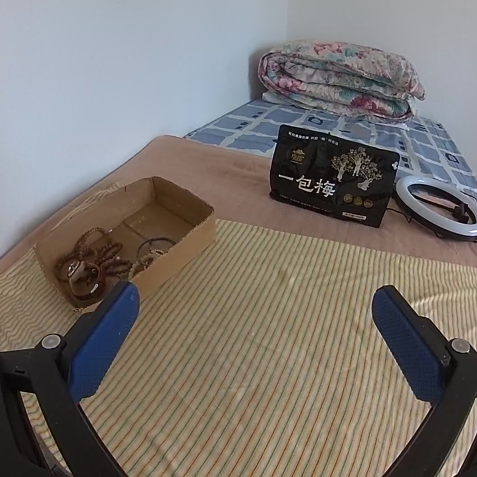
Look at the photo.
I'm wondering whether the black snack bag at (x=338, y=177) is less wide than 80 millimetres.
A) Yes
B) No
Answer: B
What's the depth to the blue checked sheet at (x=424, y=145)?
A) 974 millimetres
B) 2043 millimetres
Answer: A
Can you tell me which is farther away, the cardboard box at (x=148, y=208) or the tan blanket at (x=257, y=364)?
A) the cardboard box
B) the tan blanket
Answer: A
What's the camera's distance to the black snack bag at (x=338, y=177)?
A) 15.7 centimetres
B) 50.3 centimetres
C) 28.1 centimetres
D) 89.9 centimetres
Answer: B
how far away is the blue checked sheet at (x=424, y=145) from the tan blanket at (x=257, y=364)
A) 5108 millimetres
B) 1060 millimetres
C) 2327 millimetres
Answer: B
